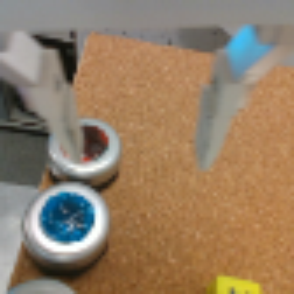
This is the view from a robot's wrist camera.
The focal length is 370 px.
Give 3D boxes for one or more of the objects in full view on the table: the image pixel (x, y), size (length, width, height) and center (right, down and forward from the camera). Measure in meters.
1. silver round tin: [47, 225]; [0.065, 0.063, 0.045]; [-0.063, 0.069, 0.300] m
2. silver round tin: [61, 166]; [0.066, 0.056, 0.040]; [-0.055, 0.013, 0.345] m

